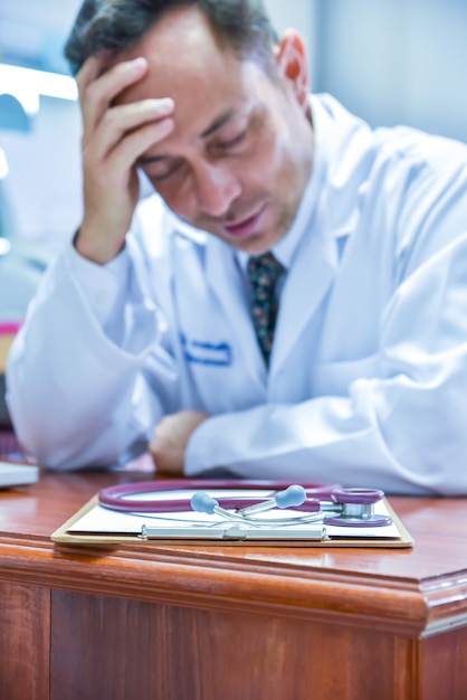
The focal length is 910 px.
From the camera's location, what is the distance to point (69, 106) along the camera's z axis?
1.87 meters

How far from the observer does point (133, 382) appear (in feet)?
4.00

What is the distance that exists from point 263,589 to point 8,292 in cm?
135

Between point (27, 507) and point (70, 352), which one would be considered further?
point (70, 352)

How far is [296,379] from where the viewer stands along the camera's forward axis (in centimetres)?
119

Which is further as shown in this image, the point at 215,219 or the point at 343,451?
the point at 215,219

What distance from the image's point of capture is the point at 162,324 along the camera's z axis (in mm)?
1312

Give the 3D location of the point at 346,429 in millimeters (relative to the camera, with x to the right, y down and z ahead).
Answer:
(121, 85, 974)

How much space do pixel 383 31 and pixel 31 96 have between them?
75 centimetres

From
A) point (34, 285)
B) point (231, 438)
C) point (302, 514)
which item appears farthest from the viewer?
point (34, 285)

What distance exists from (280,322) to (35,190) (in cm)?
89

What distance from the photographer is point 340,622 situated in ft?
1.73

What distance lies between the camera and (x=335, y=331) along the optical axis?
1.16 m

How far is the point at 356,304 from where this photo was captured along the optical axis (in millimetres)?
1158

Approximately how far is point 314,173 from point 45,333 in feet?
1.38

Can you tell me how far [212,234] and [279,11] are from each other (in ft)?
3.14

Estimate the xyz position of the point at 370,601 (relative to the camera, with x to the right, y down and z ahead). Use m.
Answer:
(0.08, 0.14, 0.52)

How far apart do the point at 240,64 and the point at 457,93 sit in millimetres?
840

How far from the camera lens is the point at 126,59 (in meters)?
1.12

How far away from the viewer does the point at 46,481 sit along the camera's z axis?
107 centimetres

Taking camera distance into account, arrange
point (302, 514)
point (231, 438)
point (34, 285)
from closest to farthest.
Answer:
point (302, 514), point (231, 438), point (34, 285)

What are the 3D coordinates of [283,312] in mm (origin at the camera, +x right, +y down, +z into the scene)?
(64, -48, 1177)

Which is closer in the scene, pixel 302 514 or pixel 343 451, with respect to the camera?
pixel 302 514
